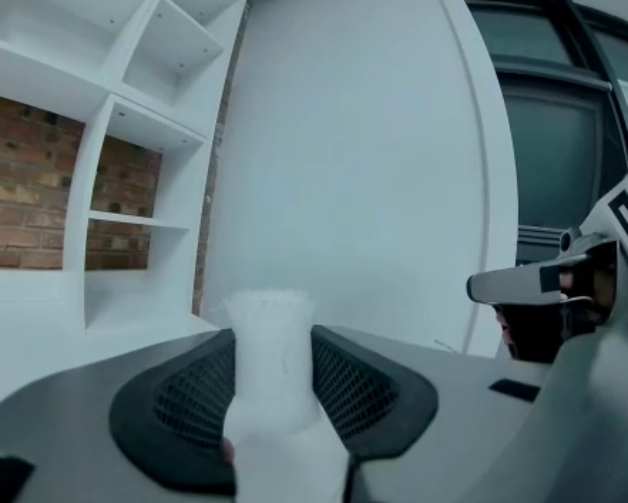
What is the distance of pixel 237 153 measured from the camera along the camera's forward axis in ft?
2.747

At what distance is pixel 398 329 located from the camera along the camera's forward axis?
2.085 feet

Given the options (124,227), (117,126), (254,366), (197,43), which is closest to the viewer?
(254,366)

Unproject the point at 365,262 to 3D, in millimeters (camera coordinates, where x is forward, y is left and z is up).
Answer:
(669, -157, -36)

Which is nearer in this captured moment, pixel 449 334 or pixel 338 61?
pixel 449 334

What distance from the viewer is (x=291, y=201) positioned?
751 millimetres

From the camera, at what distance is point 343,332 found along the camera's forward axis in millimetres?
95

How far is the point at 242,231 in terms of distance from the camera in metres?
0.823

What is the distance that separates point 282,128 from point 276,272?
563 millimetres

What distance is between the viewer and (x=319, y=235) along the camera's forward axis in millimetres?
717

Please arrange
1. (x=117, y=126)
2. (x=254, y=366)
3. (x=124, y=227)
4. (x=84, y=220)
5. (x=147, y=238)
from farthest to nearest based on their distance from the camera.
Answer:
(x=147, y=238)
(x=124, y=227)
(x=117, y=126)
(x=84, y=220)
(x=254, y=366)

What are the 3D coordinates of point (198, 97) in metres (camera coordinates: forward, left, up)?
(0.493, 0.335, 0.473)

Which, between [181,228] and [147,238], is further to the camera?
[147,238]

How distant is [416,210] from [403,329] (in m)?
0.349

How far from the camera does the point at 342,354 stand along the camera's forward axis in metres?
0.078

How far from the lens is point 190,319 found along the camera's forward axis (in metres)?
0.484

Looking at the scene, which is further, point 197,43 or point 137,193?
point 137,193

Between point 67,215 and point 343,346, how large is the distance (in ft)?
2.106

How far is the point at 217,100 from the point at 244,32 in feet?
2.970

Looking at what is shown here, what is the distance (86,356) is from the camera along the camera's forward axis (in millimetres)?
213

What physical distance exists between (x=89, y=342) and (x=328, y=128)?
2.918ft

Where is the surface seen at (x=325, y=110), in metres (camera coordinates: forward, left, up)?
(0.700, -0.061, 0.512)

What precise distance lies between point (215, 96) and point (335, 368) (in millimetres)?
693
